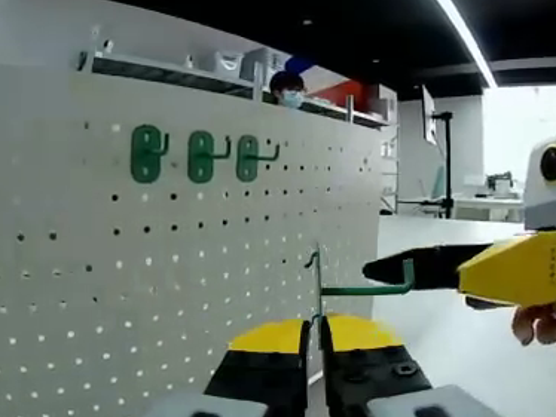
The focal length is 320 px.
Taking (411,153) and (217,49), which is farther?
(411,153)

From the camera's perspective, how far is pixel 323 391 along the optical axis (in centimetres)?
39.0

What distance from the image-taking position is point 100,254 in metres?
0.209

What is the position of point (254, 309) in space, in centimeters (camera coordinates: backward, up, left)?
(-32.4, -10.8, 2.6)

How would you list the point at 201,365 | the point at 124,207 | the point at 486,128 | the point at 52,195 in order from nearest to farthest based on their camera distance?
1. the point at 52,195
2. the point at 124,207
3. the point at 201,365
4. the point at 486,128

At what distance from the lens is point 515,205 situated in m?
2.635

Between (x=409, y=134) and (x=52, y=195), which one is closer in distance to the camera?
(x=52, y=195)

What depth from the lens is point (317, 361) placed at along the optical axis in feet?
1.368

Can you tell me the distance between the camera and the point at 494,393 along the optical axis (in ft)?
1.003

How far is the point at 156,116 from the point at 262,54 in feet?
9.487

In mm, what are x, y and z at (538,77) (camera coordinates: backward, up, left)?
(-3560, 2072, -4342)

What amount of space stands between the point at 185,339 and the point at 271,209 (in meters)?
0.157

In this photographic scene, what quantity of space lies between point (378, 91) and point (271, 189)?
4.851 meters

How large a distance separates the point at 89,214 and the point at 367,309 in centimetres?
44.9

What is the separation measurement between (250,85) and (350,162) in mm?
2414

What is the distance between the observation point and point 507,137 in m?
4.022

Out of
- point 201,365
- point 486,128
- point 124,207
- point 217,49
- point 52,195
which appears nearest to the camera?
point 52,195

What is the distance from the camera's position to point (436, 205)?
6.538 ft

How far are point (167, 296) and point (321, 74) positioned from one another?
4371mm

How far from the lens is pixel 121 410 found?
21.8 cm

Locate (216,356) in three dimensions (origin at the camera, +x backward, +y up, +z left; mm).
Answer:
(-293, -152, 65)

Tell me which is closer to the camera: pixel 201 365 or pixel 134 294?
pixel 134 294

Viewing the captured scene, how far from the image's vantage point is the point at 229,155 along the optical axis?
0.906 ft
